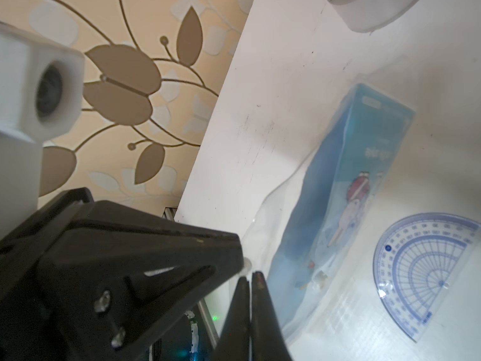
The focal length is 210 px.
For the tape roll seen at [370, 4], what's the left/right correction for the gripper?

0.120 meters right

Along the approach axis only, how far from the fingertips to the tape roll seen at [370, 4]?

~0.191 meters

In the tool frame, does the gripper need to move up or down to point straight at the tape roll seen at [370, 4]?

up

